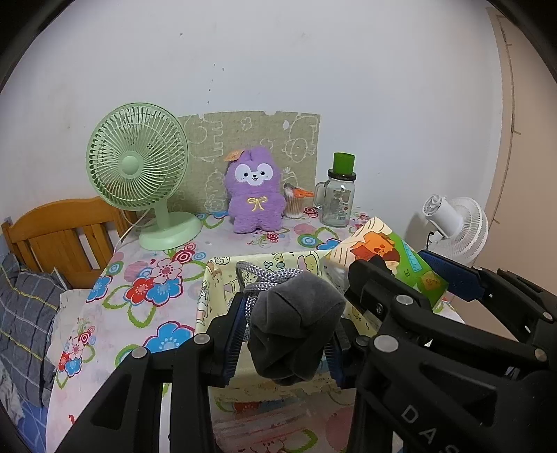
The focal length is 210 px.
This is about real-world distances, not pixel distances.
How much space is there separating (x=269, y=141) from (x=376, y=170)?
361mm

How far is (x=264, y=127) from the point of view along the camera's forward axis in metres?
0.509

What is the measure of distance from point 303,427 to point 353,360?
7.05 inches

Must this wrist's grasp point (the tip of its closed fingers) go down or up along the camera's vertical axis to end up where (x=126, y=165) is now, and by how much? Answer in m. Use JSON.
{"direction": "up", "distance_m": 0.170}

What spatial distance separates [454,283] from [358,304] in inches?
2.57

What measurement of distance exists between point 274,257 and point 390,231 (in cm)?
16.4

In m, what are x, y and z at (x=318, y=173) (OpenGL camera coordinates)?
(0.110, 0.209, -0.607)

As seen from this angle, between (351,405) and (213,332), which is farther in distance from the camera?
(351,405)

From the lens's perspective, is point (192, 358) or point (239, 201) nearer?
point (192, 358)

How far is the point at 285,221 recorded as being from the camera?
56.1 cm

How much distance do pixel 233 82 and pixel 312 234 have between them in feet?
1.459

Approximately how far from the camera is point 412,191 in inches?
27.33

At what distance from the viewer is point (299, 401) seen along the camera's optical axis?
0.194m

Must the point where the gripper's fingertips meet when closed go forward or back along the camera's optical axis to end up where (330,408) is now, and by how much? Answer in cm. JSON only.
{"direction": "forward", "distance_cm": 5.6}

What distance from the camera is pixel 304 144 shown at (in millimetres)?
554

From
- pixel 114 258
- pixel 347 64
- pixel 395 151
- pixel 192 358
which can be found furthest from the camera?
pixel 395 151

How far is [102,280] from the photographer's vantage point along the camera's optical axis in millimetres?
333

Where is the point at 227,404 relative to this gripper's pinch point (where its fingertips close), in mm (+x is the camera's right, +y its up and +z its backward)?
(-61, -148, -58)

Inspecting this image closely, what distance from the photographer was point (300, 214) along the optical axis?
1.907 ft

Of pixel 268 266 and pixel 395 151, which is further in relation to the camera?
pixel 395 151

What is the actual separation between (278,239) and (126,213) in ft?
1.499

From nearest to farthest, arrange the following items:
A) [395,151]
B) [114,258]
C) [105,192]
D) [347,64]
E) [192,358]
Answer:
[192,358] → [105,192] → [114,258] → [347,64] → [395,151]

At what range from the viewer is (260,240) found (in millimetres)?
483

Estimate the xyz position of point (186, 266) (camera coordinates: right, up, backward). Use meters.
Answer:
(-0.188, -0.045, -0.396)

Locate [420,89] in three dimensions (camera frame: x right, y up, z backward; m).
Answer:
(0.488, 0.537, -0.479)

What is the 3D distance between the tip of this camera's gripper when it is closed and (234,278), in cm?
15.6

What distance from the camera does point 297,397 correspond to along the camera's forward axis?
193mm
